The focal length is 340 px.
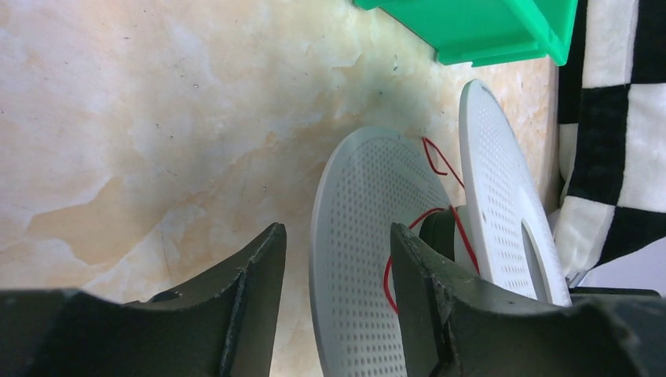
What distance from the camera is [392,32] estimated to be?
8.78 inches

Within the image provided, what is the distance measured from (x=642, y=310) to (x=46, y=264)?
15.7 centimetres

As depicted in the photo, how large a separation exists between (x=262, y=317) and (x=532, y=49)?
0.707 feet

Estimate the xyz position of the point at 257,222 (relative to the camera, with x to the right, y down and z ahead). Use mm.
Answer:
(-41, 17, 172)

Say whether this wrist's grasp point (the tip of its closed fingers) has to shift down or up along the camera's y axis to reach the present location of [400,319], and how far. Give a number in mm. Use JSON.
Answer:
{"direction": "down", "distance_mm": 28}

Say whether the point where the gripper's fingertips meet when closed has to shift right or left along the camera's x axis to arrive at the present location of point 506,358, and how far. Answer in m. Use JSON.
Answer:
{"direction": "right", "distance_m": 0.026}

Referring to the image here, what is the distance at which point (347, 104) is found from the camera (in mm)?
204

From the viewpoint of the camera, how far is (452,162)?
293 mm

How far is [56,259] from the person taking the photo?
119mm

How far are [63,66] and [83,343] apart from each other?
11.6 centimetres

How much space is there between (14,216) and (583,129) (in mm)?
537

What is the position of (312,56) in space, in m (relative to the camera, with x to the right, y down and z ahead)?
(-0.014, -0.071, 0.183)

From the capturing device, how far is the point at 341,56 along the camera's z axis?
19.6 centimetres

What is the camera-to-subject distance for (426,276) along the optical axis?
9.1cm

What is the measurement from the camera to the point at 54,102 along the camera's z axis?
0.372 feet

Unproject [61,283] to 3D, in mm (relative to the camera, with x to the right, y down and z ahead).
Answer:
(-99, 34, 120)

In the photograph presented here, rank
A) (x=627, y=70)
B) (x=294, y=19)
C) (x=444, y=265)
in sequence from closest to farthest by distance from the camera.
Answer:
1. (x=444, y=265)
2. (x=294, y=19)
3. (x=627, y=70)

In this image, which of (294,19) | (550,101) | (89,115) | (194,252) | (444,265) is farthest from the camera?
(550,101)

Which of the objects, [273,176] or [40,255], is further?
[273,176]

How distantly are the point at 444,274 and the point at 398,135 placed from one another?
14.4 cm

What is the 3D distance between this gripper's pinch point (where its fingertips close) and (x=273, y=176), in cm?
4.9

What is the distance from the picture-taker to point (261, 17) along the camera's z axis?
160 mm

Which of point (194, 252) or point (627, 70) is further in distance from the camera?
point (627, 70)

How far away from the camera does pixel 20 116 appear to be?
10.8 centimetres

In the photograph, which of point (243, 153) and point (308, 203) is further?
point (308, 203)

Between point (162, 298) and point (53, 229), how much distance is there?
0.251ft

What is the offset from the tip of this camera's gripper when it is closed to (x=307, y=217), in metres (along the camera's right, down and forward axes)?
(-0.018, -0.003, 0.044)
